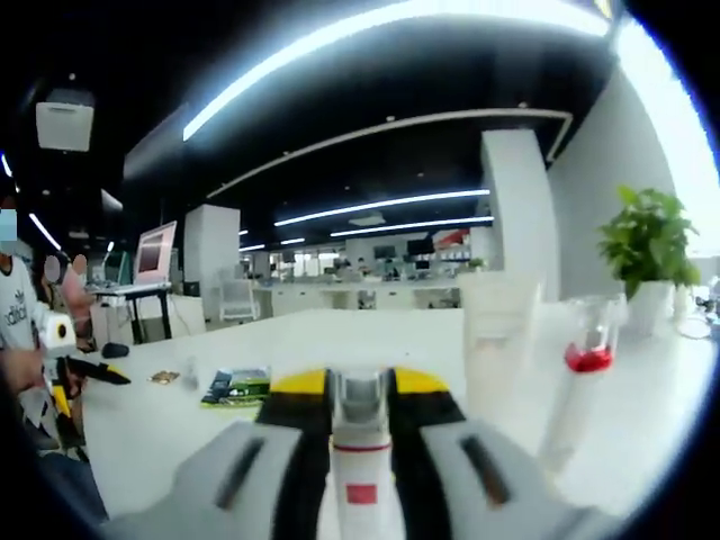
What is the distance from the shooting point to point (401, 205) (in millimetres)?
5157

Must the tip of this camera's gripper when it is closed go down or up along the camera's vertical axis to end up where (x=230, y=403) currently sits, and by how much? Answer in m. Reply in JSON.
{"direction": "down", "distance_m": 0.155}

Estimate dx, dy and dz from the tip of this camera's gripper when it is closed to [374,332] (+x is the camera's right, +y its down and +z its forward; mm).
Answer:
(37, 152, 595)

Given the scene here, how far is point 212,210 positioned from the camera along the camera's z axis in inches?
170.44

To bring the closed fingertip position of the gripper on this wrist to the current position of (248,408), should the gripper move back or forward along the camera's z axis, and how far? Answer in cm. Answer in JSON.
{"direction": "forward", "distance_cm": 14.7}

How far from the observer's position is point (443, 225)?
4.956 m

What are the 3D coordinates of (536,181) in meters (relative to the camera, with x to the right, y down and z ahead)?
(2.063, -0.987, 2.043)

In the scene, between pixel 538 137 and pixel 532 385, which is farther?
pixel 538 137

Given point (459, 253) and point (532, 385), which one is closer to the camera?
point (532, 385)

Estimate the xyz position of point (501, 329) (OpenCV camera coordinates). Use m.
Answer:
(0.092, 0.040, 0.128)

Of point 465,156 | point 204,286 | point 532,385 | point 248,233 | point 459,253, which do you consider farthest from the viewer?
point 248,233

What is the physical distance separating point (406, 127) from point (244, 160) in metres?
2.485

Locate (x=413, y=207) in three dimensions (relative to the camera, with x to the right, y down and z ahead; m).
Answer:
(1.220, -1.315, 5.062)

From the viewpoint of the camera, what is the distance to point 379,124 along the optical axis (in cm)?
246.6

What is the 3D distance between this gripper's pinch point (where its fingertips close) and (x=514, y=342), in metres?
0.090

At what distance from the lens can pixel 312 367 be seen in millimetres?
457

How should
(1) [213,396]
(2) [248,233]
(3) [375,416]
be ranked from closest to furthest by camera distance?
(3) [375,416] → (1) [213,396] → (2) [248,233]

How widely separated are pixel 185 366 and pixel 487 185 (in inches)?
134.42

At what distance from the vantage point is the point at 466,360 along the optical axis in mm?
142

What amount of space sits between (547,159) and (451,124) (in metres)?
2.001

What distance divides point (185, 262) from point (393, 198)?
4.863 meters

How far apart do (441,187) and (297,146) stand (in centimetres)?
289.0

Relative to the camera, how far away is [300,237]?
520.3 centimetres

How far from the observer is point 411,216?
5078 mm

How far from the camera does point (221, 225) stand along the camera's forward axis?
449.3 cm

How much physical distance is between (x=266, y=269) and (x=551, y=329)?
18.415 feet

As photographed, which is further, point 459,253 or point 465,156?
point 459,253
